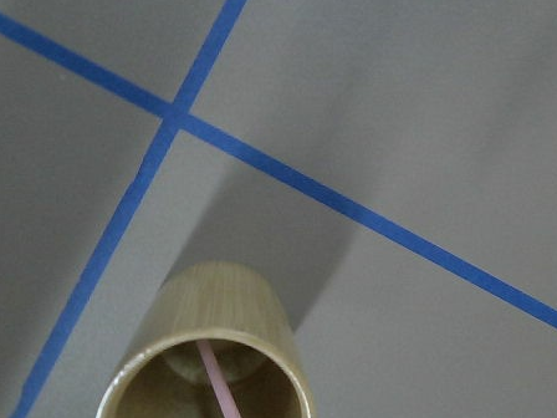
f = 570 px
### Depth to point column 249, row 45, please.
In camera coordinates, point column 249, row 45 has a depth of 320 mm.

### What is the distance between the camera and point column 444, row 343?
Point column 444, row 343 appears at a camera distance of 348 mm.

### Would point column 361, row 409 be more than 700 mm from the camera in this shot?
No

### In three-dimensional space, how far apart are point column 249, row 45 and point column 444, row 343?
The real-world distance between point column 249, row 45 and point column 444, row 343 is approximately 212 mm.

### how far point column 374, row 110 from point column 382, row 115
The estimated distance from point column 382, row 115 to point column 374, row 110 is 5 mm.

### What's the z-distance of point column 440, row 233 from the camera?
Measured from the camera, point column 440, row 233 is 339 mm away.

